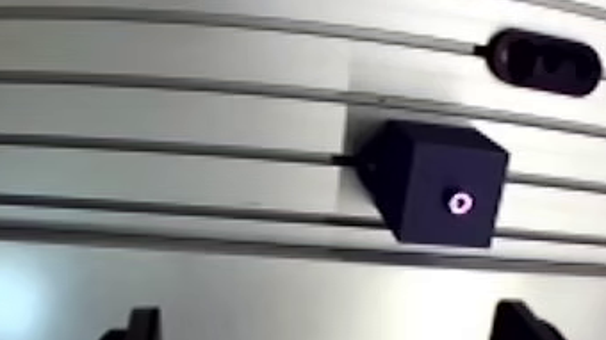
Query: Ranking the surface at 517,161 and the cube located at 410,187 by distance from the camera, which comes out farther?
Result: surface at 517,161
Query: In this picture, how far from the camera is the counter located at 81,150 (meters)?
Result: 0.502
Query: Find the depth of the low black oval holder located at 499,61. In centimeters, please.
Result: 51.4
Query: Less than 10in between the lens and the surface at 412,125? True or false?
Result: False
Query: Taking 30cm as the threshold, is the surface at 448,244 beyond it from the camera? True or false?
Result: True
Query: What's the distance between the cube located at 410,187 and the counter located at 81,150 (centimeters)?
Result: 24.6
